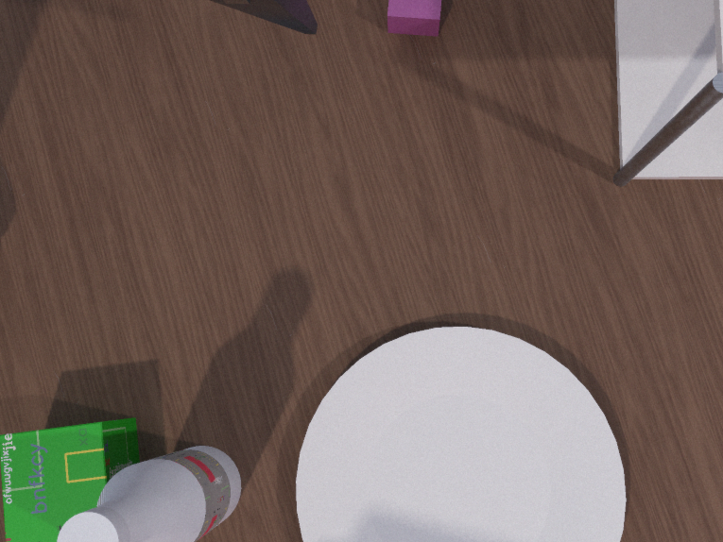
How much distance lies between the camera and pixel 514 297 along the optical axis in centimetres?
63.9

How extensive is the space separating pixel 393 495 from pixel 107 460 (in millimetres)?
205

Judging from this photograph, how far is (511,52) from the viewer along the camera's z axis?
2.180 feet

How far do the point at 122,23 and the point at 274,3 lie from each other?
12.43 inches

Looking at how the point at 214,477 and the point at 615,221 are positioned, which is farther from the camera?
the point at 615,221

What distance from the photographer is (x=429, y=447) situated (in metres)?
0.623

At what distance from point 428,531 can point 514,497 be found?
2.65 inches

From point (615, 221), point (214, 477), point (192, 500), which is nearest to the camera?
point (192, 500)

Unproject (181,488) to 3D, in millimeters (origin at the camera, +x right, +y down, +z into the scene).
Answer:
(-104, 126, 489)

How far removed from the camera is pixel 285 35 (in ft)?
2.216

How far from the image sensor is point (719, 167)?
0.637m

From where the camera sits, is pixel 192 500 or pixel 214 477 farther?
pixel 214 477

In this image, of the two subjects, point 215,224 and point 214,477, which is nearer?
point 214,477

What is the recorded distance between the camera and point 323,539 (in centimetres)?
60.7

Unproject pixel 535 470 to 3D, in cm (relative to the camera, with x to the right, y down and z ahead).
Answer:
(12.7, 14.6, 61.7)

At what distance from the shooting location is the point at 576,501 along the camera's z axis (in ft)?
1.993

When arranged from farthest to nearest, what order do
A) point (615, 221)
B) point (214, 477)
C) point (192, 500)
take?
point (615, 221)
point (214, 477)
point (192, 500)

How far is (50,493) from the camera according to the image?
56.1 cm

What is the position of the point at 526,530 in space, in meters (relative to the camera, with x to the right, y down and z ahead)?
(0.119, 0.187, 0.612)

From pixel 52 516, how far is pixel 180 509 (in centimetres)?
13.2

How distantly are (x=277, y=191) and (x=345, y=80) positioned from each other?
0.103 metres

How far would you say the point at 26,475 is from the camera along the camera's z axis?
56.4 cm

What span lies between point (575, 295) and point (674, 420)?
0.116 m
